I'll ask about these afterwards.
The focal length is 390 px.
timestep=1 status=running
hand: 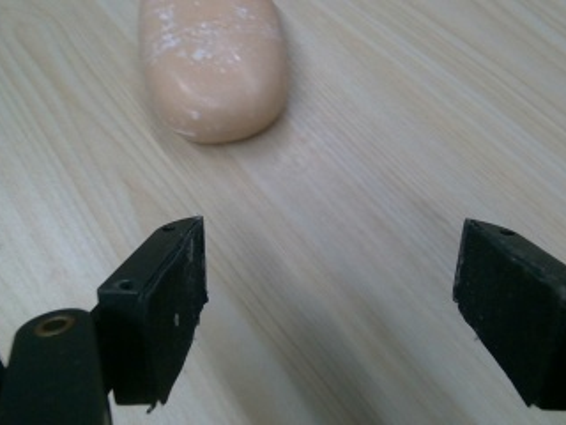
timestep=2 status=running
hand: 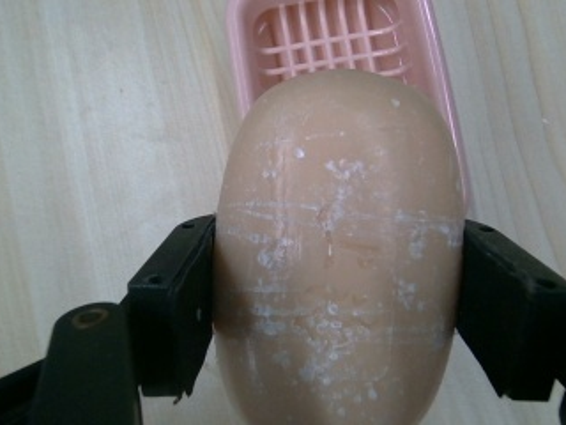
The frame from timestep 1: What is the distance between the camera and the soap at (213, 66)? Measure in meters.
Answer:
Roughly 0.144 meters.
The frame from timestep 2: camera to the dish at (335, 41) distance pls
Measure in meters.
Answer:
The depth is 0.164 meters.
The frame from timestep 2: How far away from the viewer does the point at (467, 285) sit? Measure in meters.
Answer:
0.082 meters.
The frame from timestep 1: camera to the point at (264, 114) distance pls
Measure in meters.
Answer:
I'd say 0.149 meters.
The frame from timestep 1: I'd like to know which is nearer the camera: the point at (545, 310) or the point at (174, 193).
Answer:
That's the point at (545, 310).
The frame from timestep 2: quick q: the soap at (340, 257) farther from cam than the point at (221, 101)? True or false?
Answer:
False.
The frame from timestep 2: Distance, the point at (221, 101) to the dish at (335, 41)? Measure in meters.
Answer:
I'd say 0.061 meters.
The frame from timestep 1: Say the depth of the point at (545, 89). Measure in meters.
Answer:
Looks like 0.163 meters.
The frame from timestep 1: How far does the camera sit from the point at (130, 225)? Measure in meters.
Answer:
Depth: 0.149 meters.
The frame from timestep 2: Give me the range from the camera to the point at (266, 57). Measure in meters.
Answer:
Close to 0.160 meters.
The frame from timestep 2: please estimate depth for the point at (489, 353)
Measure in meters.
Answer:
Maybe 0.075 meters.
